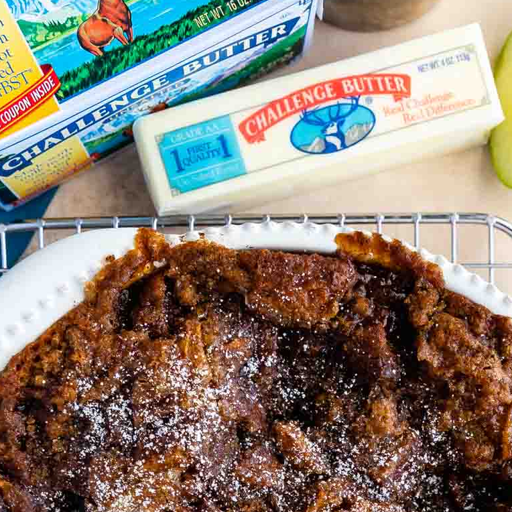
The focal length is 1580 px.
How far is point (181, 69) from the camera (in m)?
0.521
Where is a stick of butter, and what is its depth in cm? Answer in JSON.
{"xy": [322, 124], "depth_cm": 53.8}
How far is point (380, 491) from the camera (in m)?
0.467
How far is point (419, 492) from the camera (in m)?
0.471
